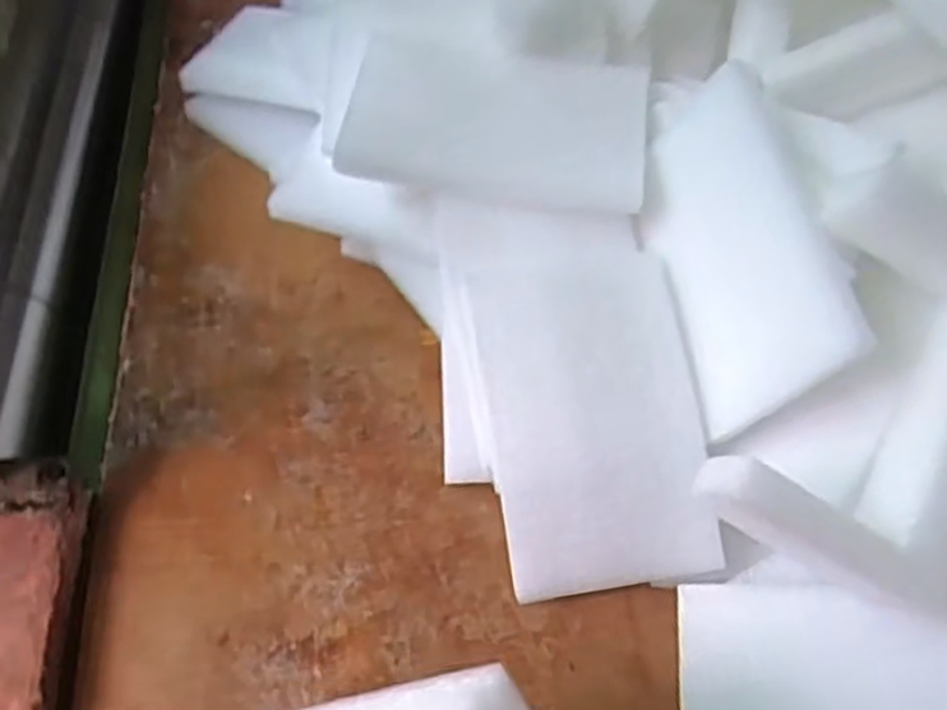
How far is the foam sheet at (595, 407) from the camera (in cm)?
48.5
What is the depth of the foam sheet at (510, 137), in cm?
54.1
